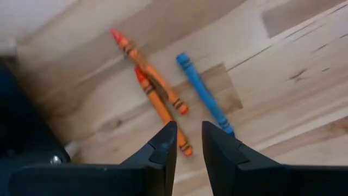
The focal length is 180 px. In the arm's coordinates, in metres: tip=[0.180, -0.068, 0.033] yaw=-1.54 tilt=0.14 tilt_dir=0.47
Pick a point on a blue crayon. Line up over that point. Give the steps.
Blue crayon: pixel (203, 92)
Where the gripper would land: (189, 109)
Gap right in the image ≈ 0.011 m
Gap up in the image ≈ 0.016 m
Image right, in the arm's axes = (cos(yaw), sin(yaw)) = (cos(-1.54), sin(-1.54)) = (0.031, -1.000)
Image up, in the arm's axes = (-sin(yaw), cos(yaw)) = (1.000, 0.031)
Move = gap right × image right + gap up × image up = 0.011 × (0.031, -1.000) + 0.016 × (1.000, 0.031) = (0.016, -0.011) m
New position = tip + move = (0.180, -0.068) + (0.016, -0.011) = (0.196, -0.079) m
Length of the move = √(0.016² + (-0.011)²) = 0.019 m
Lined up to begin with (within 0.02 m)? 0.019 < 0.02, so yes
